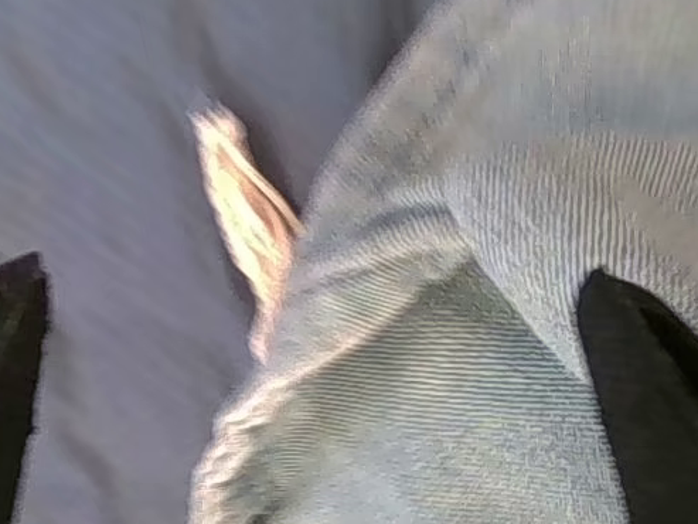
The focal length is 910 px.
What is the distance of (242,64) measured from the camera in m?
0.297

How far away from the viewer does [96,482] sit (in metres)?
0.331

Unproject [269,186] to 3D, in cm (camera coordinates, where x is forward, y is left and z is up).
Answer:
(30.9, 2.7, 2.5)

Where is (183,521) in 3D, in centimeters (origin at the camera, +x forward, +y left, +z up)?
(32.8, 6.1, -9.7)

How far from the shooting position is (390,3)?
0.968ft

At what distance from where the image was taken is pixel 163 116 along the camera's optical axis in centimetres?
30.3

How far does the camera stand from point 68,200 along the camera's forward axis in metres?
0.312

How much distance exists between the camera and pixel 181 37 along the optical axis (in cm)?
29.5

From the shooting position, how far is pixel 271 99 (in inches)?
11.81

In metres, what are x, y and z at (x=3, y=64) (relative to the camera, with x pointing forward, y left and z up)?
(0.304, 0.119, 0.068)

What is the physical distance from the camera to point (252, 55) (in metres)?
0.296

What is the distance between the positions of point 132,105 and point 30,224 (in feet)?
0.192

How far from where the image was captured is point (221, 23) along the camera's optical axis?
294 millimetres
